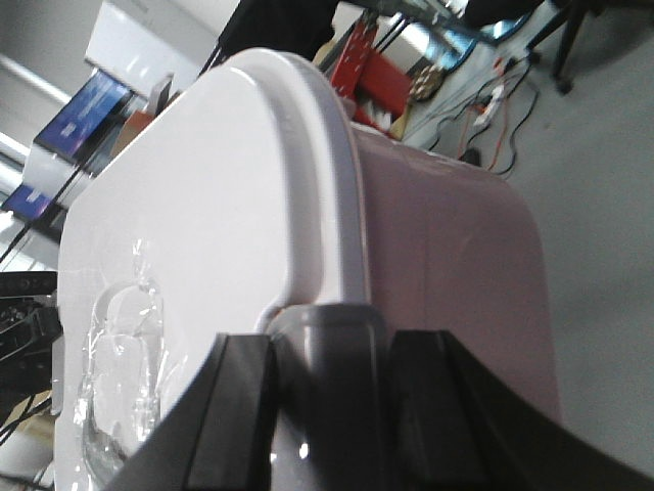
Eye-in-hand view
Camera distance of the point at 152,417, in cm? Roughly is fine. 20cm
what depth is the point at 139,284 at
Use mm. 224mm
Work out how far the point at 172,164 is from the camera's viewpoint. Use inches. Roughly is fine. 9in
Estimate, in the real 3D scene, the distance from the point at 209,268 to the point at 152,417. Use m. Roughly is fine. 0.07m
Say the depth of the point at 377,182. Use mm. 165mm
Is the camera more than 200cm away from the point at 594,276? No
